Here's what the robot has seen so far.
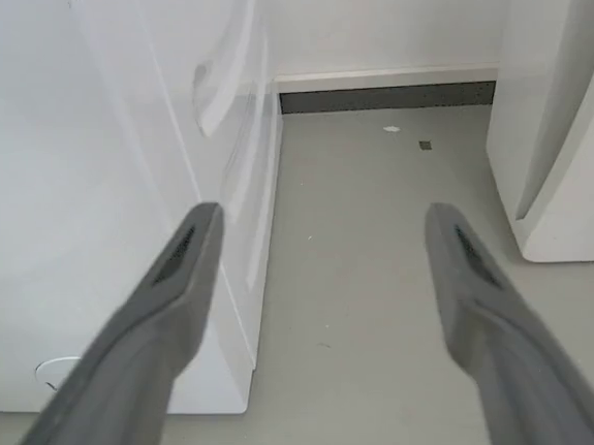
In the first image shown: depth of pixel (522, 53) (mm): 510
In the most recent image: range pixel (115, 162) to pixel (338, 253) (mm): 413
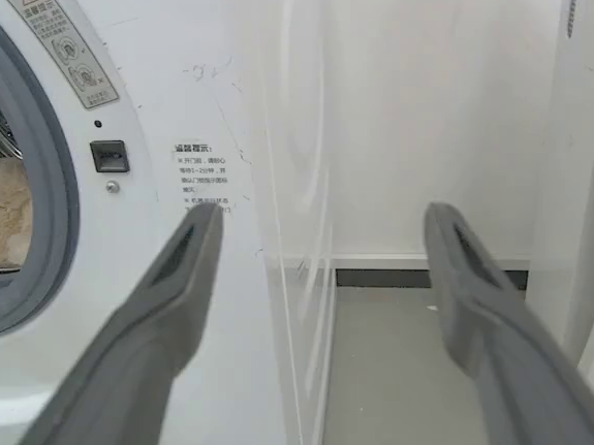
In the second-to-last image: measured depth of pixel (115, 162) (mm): 257
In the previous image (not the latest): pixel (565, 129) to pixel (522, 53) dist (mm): 102
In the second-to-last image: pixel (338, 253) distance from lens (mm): 638
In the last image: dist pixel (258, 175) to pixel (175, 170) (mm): 51
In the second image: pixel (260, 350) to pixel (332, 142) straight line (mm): 521
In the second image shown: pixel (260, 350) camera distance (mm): 375
